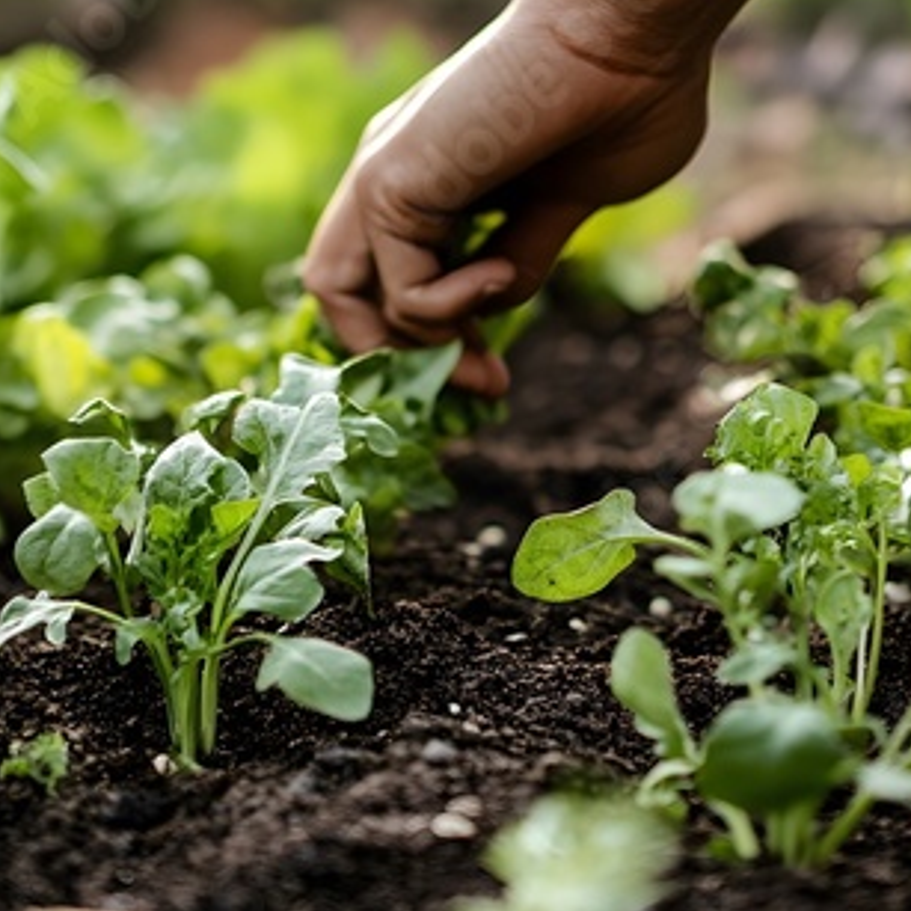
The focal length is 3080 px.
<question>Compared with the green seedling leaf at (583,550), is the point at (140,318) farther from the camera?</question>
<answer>yes</answer>
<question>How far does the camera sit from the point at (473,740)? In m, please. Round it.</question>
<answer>around 0.80 meters</answer>
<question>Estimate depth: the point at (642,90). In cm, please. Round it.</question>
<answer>around 88 centimeters</answer>
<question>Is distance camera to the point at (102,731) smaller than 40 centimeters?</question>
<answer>no</answer>
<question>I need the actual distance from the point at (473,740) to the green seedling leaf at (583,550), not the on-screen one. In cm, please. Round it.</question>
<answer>around 6 centimeters</answer>
